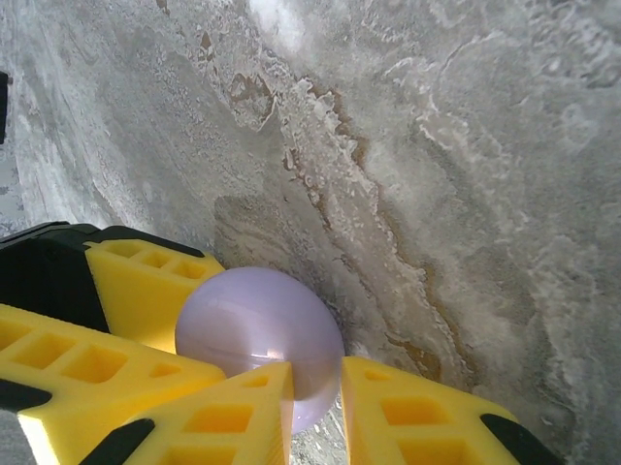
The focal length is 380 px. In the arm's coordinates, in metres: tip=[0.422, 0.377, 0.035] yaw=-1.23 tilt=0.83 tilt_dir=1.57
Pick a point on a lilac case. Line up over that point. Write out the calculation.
Lilac case: at (256, 330)
Going straight down, the gripper lands at: (316, 376)
Error right in the picture ~ -0.011 m
Error up in the picture ~ 0.011 m
Picture right, in the arm's axes = (cos(yaw), sin(yaw)) = (cos(-1.23), sin(-1.23)) = (0.334, -0.942)
Picture up, in the arm's axes = (-sin(yaw), cos(yaw)) = (0.942, 0.334)
Move = error right * picture right + error up * picture up = -0.011 * (0.334, -0.942) + 0.011 * (0.942, 0.334) = (0.007, 0.014) m
New position = tip + move = (0.422, 0.377) + (0.007, 0.014) = (0.429, 0.391) m
Length of the move = sqrt(0.007**2 + 0.014**2) = 0.016 m
Lined up to begin with (within 0.02 m)? 0.016 < 0.02, so yes
